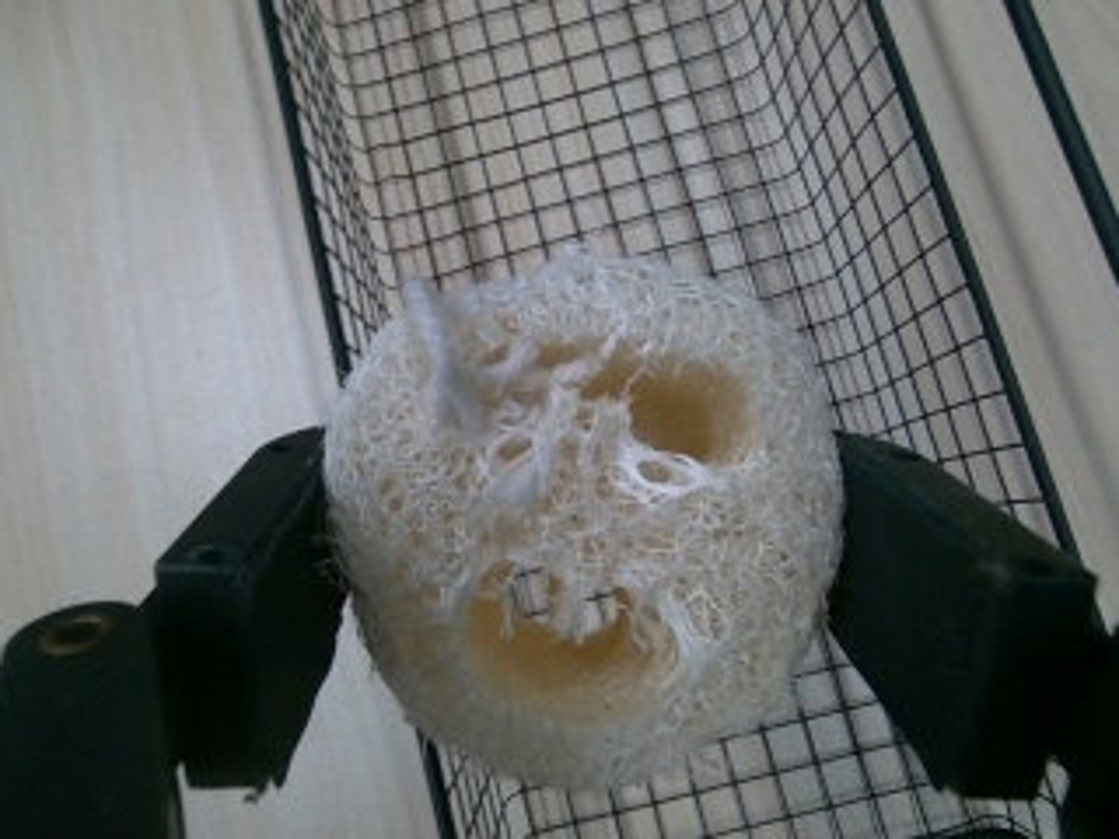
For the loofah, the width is 54mm.
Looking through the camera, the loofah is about 78mm away.
